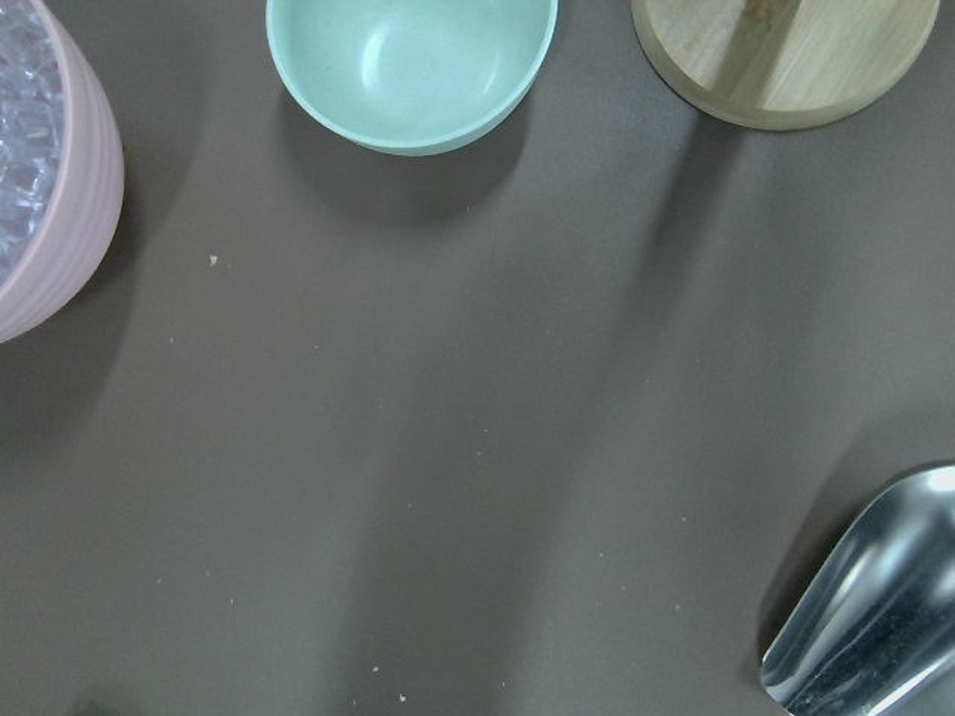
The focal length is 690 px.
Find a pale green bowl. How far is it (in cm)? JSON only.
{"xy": [409, 58], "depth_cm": 36.5}
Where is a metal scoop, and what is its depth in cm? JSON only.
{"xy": [881, 612], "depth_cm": 30.6}
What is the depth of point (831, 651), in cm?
31.1
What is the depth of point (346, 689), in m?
0.349
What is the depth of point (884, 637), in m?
0.306
